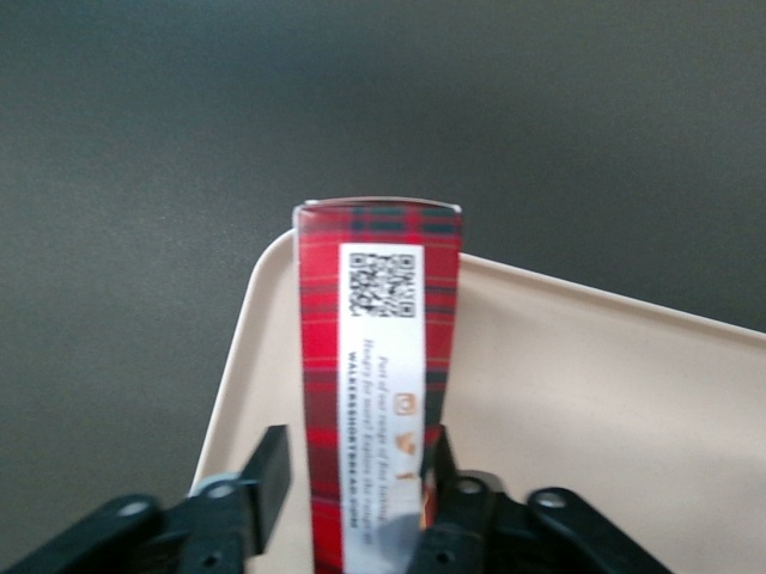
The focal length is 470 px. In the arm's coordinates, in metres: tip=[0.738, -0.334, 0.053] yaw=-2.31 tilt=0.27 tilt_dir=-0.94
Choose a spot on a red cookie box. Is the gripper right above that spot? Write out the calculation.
Red cookie box: pixel (380, 383)
Where the gripper would land: (351, 441)
Gap right in the image ≈ 0.008 m
Gap up in the image ≈ 0.026 m
Image right, in the arm's axes = (cos(yaw), sin(yaw)) = (cos(-2.31), sin(-2.31)) = (-0.674, -0.739)
Image up, in the arm's axes = (-sin(yaw), cos(yaw)) = (0.739, -0.674)
Move = gap right × image right + gap up × image up = 0.008 × (-0.674, -0.739) + 0.026 × (0.739, -0.674) = (0.014, -0.023) m
New position = tip + move = (0.738, -0.334) + (0.014, -0.023) = (0.752, -0.357) m
Distance to move = √(0.014² + (-0.023)²) = 0.027 m
Lined up (within 0.02 m)? 0.027 ≥ 0.02, so no
